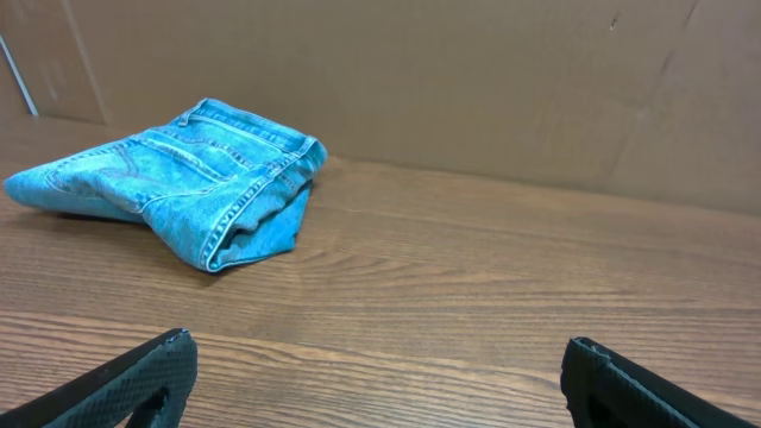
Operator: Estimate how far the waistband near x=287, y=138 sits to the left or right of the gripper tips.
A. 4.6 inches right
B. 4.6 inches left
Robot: B
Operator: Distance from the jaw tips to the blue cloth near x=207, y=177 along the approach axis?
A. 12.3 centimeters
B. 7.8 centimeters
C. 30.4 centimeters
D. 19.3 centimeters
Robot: C
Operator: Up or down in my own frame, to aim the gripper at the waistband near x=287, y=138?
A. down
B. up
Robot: A
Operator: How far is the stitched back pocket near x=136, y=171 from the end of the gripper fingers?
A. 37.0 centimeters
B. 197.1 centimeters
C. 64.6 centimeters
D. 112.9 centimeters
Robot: A
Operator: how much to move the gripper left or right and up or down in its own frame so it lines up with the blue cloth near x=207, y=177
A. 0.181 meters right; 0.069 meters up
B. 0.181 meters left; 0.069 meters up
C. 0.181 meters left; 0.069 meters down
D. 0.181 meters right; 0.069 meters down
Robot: C
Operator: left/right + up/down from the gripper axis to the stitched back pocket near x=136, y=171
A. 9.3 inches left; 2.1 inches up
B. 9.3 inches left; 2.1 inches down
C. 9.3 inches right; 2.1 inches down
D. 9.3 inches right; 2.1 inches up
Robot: B
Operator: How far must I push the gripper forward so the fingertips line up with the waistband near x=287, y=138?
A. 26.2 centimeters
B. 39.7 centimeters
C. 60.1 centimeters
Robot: B
